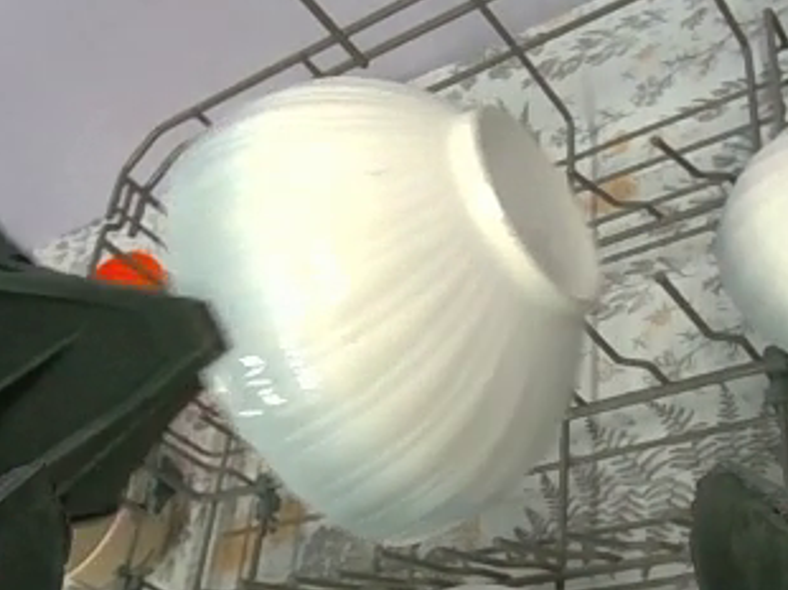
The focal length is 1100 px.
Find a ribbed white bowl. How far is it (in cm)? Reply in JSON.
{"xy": [382, 247], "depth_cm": 22.1}
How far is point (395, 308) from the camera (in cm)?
22.0
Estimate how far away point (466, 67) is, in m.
0.808
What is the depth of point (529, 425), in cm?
23.9
